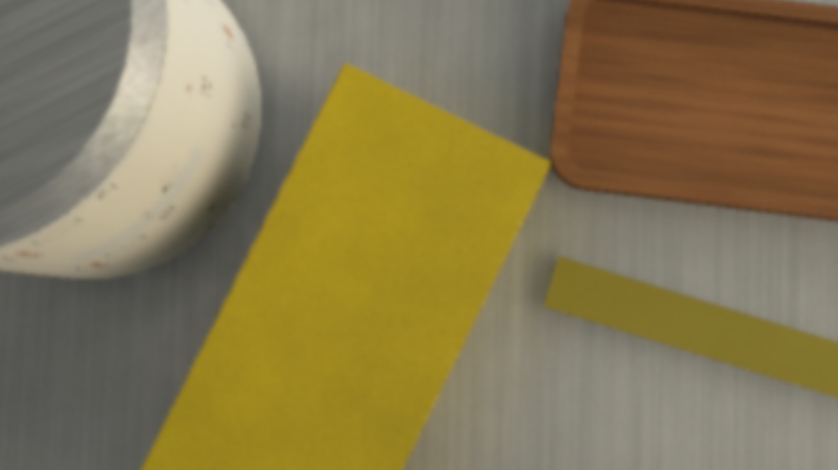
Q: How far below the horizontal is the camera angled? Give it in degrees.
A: 87
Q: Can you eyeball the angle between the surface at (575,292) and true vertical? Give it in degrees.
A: 90
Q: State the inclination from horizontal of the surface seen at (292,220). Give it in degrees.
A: 0
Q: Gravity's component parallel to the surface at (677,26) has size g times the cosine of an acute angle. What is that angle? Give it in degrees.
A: 90
